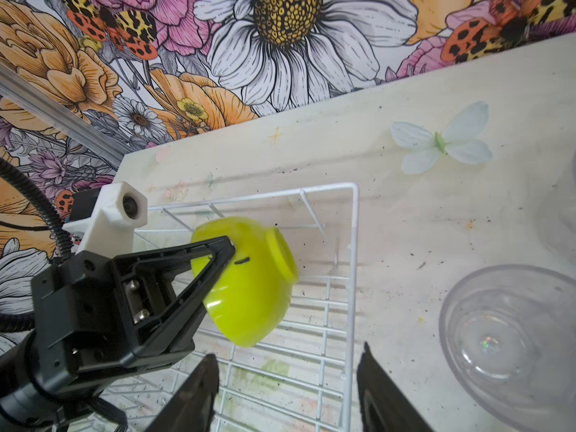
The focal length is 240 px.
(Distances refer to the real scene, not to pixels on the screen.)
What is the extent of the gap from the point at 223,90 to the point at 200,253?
394 millimetres

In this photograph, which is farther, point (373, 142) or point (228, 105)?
point (228, 105)

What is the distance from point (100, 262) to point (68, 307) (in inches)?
1.24

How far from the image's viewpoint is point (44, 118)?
0.596 metres

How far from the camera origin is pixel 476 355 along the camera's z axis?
20.2 centimetres

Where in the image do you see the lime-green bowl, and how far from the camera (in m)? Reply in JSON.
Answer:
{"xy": [251, 292], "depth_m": 0.169}

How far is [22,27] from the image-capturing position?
1.442 feet

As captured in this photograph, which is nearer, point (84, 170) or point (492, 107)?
point (492, 107)

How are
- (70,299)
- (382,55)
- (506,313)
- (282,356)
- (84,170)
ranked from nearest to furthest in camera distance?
(70,299)
(506,313)
(282,356)
(382,55)
(84,170)

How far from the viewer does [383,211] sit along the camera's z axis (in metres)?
0.291

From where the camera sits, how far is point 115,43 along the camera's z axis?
430mm

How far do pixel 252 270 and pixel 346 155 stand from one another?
0.779 feet

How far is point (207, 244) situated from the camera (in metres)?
0.172

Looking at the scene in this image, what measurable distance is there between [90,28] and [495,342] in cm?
67.2

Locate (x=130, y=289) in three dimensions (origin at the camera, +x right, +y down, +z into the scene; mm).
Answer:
(-103, 45, 155)

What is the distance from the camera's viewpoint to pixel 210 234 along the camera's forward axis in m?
0.191

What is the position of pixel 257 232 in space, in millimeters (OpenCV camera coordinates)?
(-24, 13, 193)

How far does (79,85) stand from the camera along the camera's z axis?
1.746ft
